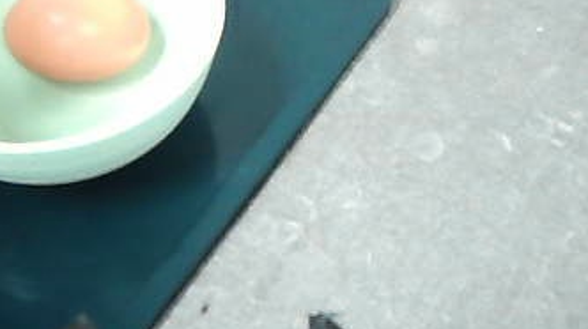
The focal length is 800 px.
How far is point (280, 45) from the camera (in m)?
0.36
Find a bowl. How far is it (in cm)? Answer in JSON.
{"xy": [41, 34], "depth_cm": 32.0}
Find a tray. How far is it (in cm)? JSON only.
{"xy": [59, 243], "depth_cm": 30.5}
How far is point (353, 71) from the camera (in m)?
0.36
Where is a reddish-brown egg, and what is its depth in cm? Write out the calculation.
Position in the image: (78, 27)
Endpoints: (4, 30), (151, 30)
Size in pixels = 151 - 4 = 147 px
Actual size ≈ 6.0 cm
Distance = focal length · actual size / size in pixels = 800 · 6.0 / 147 = 32.7 cm
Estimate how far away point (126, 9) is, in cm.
32.8
